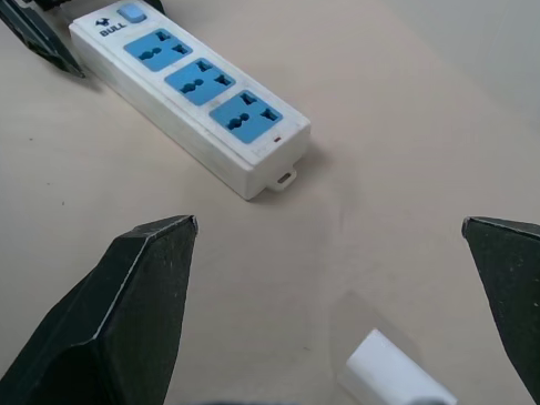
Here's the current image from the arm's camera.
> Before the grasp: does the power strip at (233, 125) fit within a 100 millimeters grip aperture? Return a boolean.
true
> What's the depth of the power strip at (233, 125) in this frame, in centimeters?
25.8 centimeters
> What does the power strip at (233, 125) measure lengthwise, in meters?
0.175 meters
